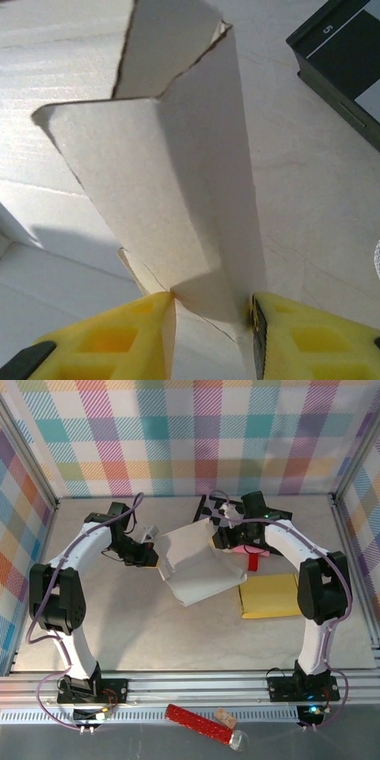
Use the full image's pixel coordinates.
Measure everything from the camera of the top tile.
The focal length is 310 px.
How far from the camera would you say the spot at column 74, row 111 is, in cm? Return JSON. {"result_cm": 6.1}
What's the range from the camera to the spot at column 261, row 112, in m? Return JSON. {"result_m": 0.234}
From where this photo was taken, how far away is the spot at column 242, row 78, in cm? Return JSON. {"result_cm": 24.8}
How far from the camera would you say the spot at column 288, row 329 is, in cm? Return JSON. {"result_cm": 6.7}
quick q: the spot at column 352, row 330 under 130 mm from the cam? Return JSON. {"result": true}
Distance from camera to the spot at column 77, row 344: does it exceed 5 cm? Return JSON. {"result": true}
